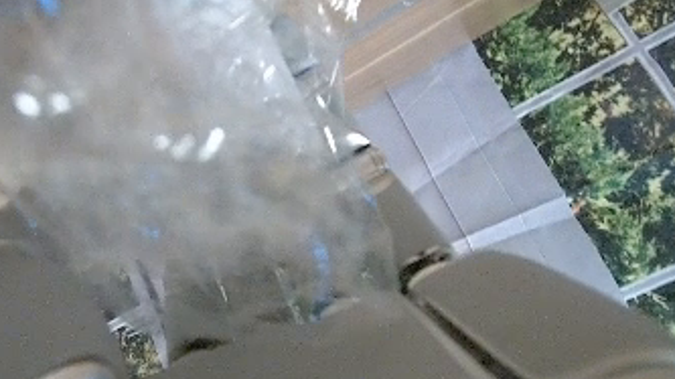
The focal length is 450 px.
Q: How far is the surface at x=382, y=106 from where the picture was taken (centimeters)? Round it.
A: roughly 57 centimeters
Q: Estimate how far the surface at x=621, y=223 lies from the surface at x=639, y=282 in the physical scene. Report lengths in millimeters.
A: roughly 56 millimeters
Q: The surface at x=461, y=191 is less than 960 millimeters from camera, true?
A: yep
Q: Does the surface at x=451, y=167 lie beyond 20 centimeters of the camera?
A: yep
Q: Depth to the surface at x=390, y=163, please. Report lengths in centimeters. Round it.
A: roughly 56 centimeters
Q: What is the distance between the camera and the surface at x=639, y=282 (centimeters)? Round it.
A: roughly 56 centimeters
